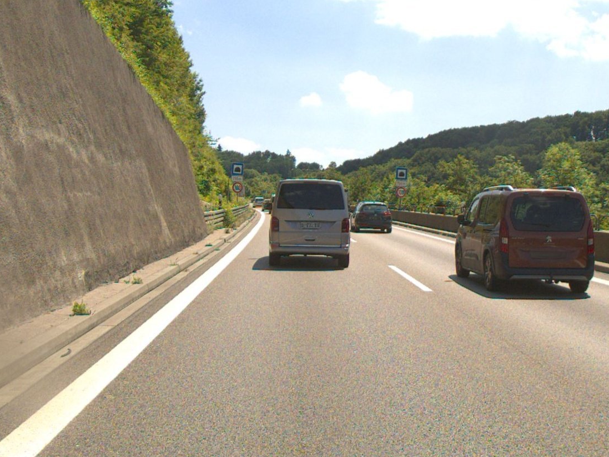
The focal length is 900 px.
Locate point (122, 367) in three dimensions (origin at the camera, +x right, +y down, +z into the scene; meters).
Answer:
(-1.62, 1.18, 8.06)

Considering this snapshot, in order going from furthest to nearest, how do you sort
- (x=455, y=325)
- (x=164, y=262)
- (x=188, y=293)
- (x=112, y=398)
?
(x=164, y=262) → (x=188, y=293) → (x=455, y=325) → (x=112, y=398)

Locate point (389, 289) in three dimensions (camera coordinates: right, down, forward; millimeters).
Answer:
(1462, 999, 15492)

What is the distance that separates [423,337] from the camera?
10.2 m

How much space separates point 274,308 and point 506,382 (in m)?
5.26

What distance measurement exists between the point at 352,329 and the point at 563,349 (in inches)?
98.6

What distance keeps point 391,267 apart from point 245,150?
4409 cm

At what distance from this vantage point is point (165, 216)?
2250 centimetres

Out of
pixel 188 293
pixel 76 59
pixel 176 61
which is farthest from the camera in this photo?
pixel 176 61

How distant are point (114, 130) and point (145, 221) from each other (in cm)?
218

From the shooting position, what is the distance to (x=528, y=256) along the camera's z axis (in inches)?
588

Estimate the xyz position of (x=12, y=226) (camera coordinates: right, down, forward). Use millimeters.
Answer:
(-3321, -20, 10250)

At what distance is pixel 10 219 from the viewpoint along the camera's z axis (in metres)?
10.3

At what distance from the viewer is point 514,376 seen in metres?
7.93

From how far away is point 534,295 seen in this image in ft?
50.1

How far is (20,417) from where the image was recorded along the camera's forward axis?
6287 millimetres

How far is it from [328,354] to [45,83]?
22.6 feet

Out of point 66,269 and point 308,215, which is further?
point 308,215

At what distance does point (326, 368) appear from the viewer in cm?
813

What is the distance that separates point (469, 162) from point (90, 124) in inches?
2487

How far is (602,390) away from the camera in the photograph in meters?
7.51

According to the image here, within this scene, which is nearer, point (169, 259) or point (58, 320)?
point (58, 320)

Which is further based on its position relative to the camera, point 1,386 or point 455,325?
point 455,325
